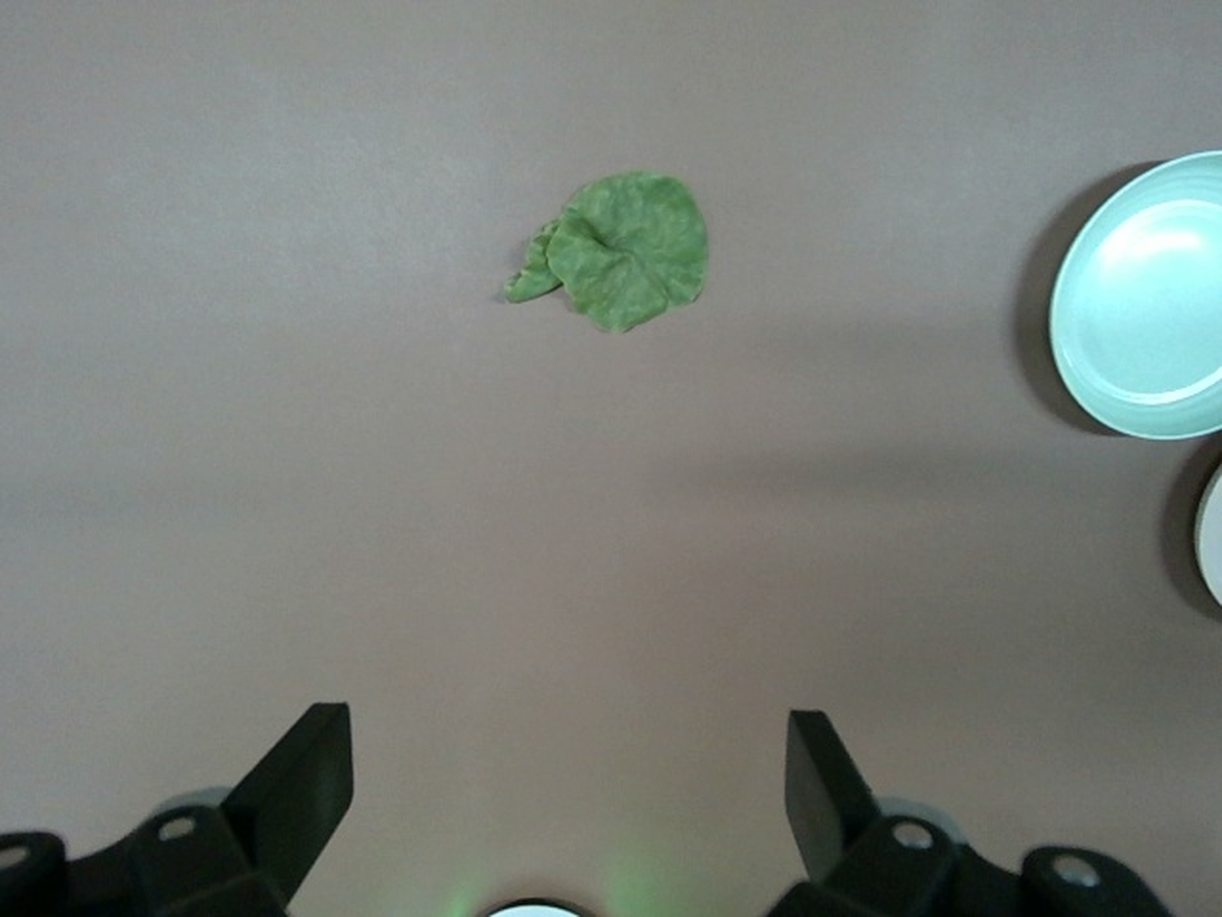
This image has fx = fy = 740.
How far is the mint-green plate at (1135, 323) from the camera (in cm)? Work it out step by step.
Real span ≈ 18.0 cm
Edges: (1136, 180), (1136, 434)
Span in pixels = 434 − 180 = 254 px
Depth = focal length × real span ÷ span in pixels = 740 × 18.0 ÷ 254 = 52.4 cm
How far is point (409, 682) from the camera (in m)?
0.624
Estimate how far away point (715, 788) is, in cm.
65.2
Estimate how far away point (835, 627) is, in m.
0.610
